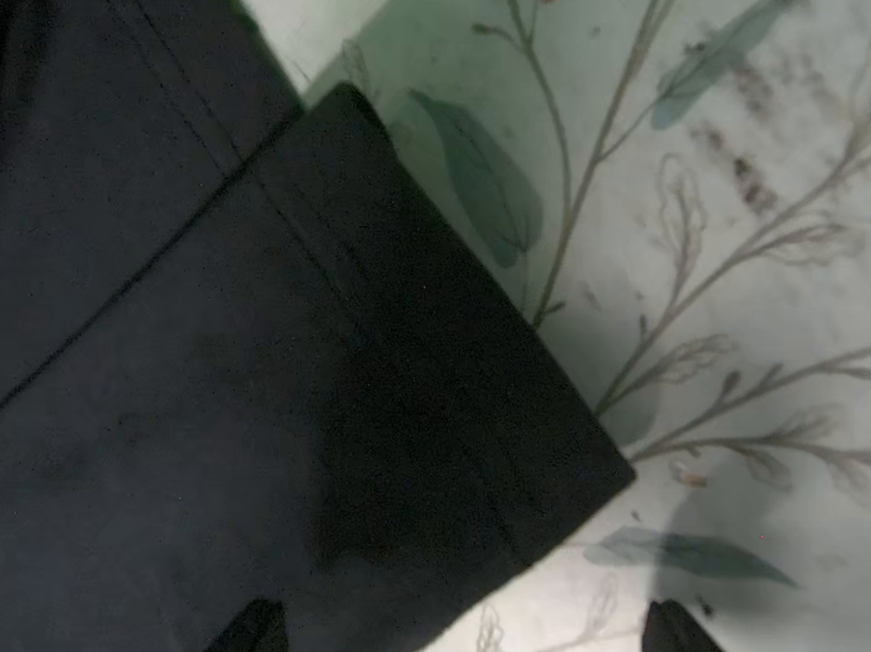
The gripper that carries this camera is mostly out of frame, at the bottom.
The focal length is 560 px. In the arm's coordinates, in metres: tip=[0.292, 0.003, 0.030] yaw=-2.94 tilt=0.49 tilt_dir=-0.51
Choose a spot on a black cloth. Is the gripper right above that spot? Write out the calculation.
Black cloth: pixel (122, 373)
Where the gripper would land: (480, 598)
Error right in the picture ≈ -0.080 m
Error up in the picture ≈ 0.034 m
Picture right, in the arm's axes = (cos(yaw), sin(yaw)) = (cos(-2.94), sin(-2.94)) = (-0.980, -0.200)
Picture up, in the arm's axes = (-sin(yaw), cos(yaw)) = (0.200, -0.980)
Move = error right × picture right + error up × picture up = -0.080 × (-0.980, -0.200) + 0.034 × (0.200, -0.980) = (0.085, -0.017) m
Target = tip + move = (0.292, 0.003) + (0.085, -0.017) = (0.377, -0.014) m
Distance to move = √(0.085² + (-0.017)²) = 0.087 m
Lined up (within 0.02 m)? 0.087 ≥ 0.02, so no
